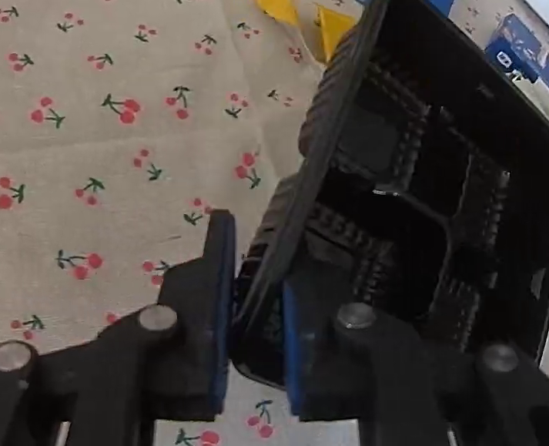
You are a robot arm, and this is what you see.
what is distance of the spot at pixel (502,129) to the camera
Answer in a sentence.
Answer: The distance between the lens and the spot at pixel (502,129) is 6.1 in.
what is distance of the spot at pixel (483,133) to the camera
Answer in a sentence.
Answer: The distance between the lens and the spot at pixel (483,133) is 6.2 in.
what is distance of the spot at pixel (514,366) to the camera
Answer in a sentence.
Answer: The distance between the lens and the spot at pixel (514,366) is 2.8 in.
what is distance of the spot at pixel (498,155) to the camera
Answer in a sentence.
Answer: The distance between the lens and the spot at pixel (498,155) is 6.5 in.
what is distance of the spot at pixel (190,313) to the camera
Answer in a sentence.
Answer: The distance between the lens and the spot at pixel (190,313) is 3.4 in.
